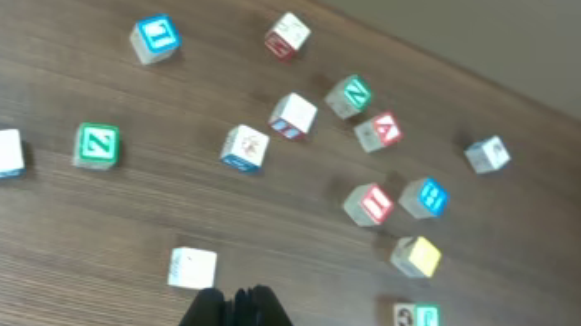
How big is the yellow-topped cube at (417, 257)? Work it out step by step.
Real size ≈ 4.2 cm
Endpoints: (395, 246), (435, 266)
Apparent size = √((435 − 395)² + (266 − 246)²) = 45 px
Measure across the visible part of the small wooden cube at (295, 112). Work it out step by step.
Real size ≈ 3.8 cm
Endpoints: (283, 133), (304, 100)
Apparent size = √((304 − 283)² + (133 − 100)²) = 39 px
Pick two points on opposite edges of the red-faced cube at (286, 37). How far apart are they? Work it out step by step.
Real size ≈ 4.1 cm
Endpoints: (272, 52), (301, 23)
Apparent size = √((301 − 272)² + (52 − 23)²) = 41 px
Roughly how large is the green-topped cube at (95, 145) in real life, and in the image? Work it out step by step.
Real size ≈ 3.5 cm
Endpoints: (74, 143), (119, 149)
Apparent size = √((119 − 74)² + (149 − 143)²) = 45 px
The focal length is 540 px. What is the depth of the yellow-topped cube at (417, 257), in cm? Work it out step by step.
Distance = focal length × real size / apparent size = 540 × 4.2 / 45 = 50.4 cm
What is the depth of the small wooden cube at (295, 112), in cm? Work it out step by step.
Distance = focal length × real size / apparent size = 540 × 3.8 / 39 = 52.6 cm
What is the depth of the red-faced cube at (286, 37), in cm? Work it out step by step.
Distance = focal length × real size / apparent size = 540 × 4.1 / 41 = 54.0 cm
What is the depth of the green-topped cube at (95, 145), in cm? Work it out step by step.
Distance = focal length × real size / apparent size = 540 × 3.5 / 45 = 42.0 cm
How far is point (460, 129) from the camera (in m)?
0.630
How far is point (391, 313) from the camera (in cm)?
52.5
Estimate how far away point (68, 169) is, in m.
0.442
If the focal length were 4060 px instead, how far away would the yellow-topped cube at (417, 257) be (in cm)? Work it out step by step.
Distance = focal length × real size / apparent size = 4060 × 4.2 / 45 = 378.9 cm
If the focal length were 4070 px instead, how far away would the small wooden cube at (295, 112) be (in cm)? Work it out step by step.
Distance = focal length × real size / apparent size = 4070 × 3.8 / 39 = 396.6 cm
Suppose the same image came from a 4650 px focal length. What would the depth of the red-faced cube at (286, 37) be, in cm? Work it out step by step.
Distance = focal length × real size / apparent size = 4650 × 4.1 / 41 = 465.0 cm
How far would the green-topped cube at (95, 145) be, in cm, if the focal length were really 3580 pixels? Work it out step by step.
Distance = focal length × real size / apparent size = 3580 × 3.5 / 45 = 278.4 cm
